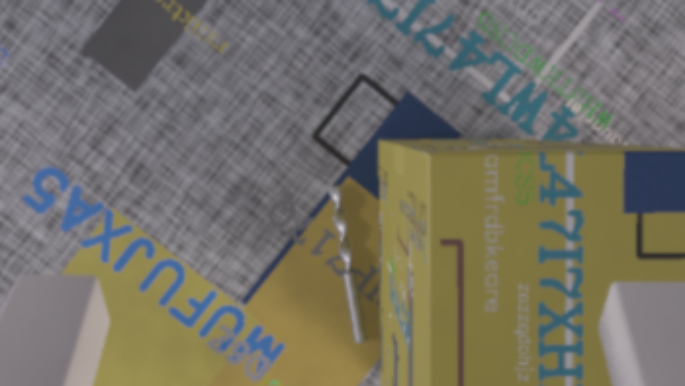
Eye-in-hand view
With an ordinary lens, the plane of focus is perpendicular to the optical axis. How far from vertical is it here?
About 86 degrees

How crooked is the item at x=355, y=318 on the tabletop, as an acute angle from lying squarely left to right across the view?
About 80 degrees

